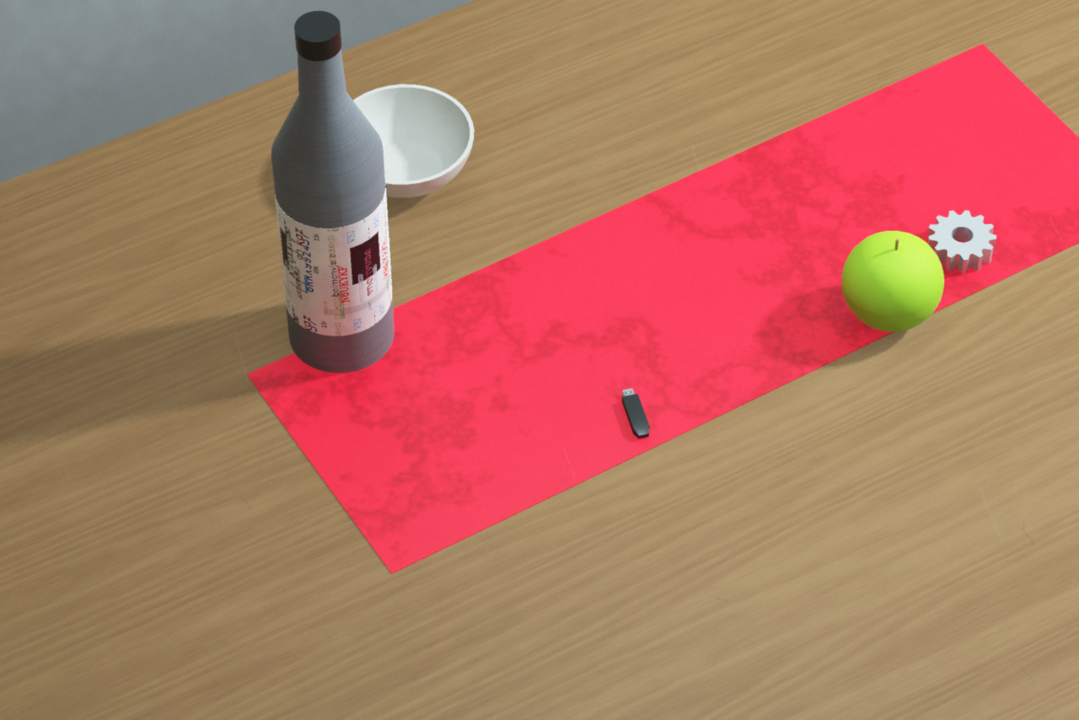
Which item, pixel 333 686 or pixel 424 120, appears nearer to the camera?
pixel 333 686

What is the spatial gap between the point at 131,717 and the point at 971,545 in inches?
22.75

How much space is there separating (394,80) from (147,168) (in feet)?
0.678

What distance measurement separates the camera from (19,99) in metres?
2.585

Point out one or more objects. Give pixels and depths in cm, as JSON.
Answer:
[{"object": "gear", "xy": [964, 232], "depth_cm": 235.3}, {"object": "bowl", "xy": [418, 137], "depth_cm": 242.7}]

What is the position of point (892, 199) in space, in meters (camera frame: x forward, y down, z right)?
(2.389, -0.120, 0.264)

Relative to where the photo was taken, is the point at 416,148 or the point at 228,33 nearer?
the point at 416,148

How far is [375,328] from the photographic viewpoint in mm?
2260

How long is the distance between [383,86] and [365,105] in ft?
0.207

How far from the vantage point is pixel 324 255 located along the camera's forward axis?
2.186m

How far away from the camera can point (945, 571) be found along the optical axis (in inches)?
85.05

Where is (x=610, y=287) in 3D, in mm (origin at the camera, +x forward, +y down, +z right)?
(2332, -53, 52)

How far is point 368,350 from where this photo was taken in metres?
2.271

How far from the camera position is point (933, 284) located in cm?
226.4

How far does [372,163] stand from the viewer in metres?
2.149

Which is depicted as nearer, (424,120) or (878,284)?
(878,284)

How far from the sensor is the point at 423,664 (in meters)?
2.112

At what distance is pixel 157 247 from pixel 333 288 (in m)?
0.208
